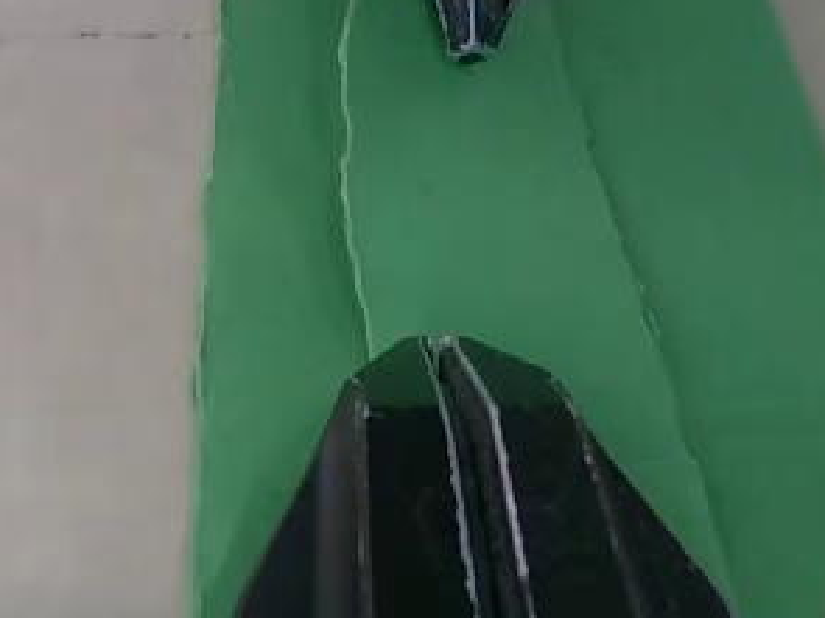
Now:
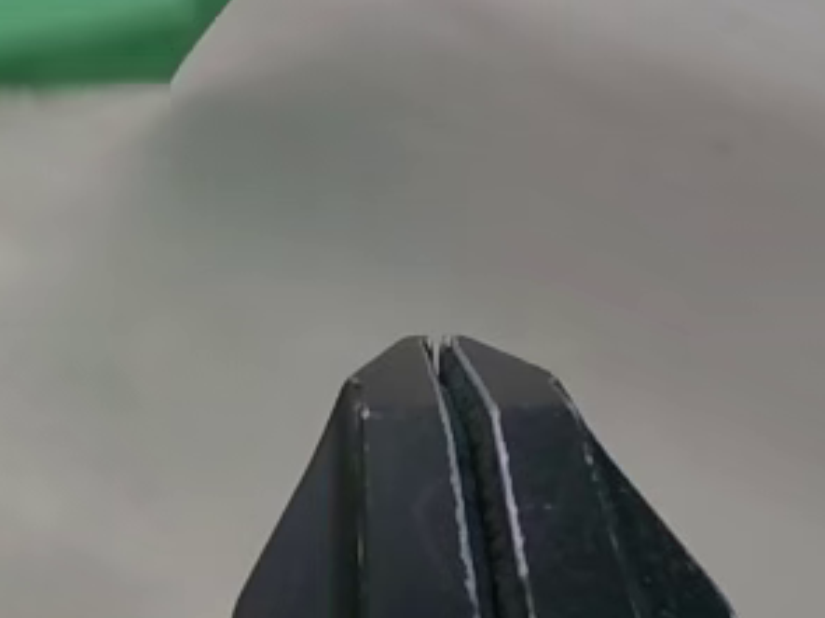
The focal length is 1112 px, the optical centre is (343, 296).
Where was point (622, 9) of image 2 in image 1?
out of view
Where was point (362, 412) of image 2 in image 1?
on the gripper
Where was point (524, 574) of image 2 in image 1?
on the gripper
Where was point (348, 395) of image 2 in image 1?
on the gripper
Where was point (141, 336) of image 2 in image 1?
out of view
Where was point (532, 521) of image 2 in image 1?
on the gripper
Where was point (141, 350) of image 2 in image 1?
out of view
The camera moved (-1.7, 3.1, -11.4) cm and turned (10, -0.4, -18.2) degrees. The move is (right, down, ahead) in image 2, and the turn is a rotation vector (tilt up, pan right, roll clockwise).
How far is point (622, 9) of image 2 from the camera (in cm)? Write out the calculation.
Match in image 1: out of view, so can't triangulate
Depth: about 32.3 cm
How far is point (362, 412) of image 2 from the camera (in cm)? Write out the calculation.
Match in image 1: it moves with the camera, so can't triangulate
Depth: about 7.9 cm
